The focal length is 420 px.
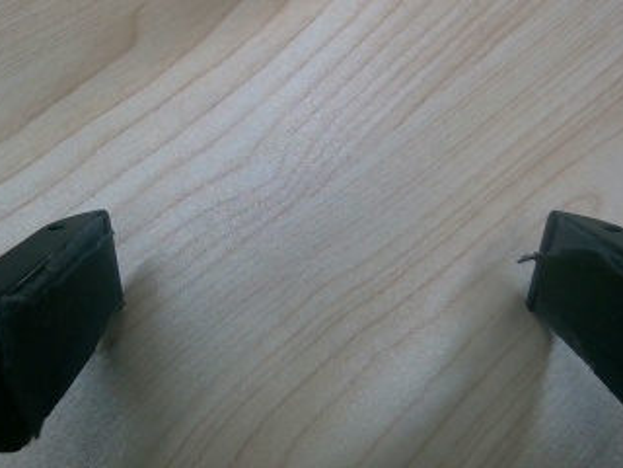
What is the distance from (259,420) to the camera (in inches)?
3.37

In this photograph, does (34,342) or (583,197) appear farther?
(583,197)

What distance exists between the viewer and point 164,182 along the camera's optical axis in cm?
10.5

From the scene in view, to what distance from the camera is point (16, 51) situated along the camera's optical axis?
4.69 inches

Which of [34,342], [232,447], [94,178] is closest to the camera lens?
[34,342]

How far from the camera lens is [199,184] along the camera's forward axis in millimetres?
105

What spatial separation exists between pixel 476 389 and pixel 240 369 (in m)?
0.05

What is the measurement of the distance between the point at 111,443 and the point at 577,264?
0.10 meters

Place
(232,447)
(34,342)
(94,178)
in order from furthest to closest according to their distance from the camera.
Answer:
(94,178) > (232,447) > (34,342)

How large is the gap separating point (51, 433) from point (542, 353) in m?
0.10

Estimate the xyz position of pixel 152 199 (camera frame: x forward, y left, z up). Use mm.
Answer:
(103, 40, 9)

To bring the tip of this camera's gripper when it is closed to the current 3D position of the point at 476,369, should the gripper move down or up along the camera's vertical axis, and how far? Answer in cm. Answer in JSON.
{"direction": "down", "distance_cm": 2.2}

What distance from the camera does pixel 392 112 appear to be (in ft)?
0.38

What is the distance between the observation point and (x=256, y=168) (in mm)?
108

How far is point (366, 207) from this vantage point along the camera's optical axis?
0.10m

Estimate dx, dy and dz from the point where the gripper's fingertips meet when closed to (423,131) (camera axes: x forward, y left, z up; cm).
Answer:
(0.2, -2.5, 3.4)

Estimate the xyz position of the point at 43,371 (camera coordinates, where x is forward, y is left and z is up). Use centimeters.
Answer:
(6.1, 4.0, -2.1)

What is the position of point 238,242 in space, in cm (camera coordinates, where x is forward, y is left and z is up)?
(10.0, 1.7, -0.2)

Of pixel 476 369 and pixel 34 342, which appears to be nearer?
pixel 34 342

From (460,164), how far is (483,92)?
0.084ft

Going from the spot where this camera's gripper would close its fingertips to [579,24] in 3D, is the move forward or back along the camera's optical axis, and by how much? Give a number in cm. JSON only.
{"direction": "forward", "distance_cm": 2.0}

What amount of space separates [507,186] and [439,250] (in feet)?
0.09

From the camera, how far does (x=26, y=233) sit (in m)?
0.10

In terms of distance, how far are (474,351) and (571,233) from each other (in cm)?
3.2

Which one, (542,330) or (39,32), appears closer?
(542,330)

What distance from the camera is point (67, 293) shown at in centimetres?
6.6

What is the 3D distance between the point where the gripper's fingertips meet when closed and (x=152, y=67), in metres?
0.07
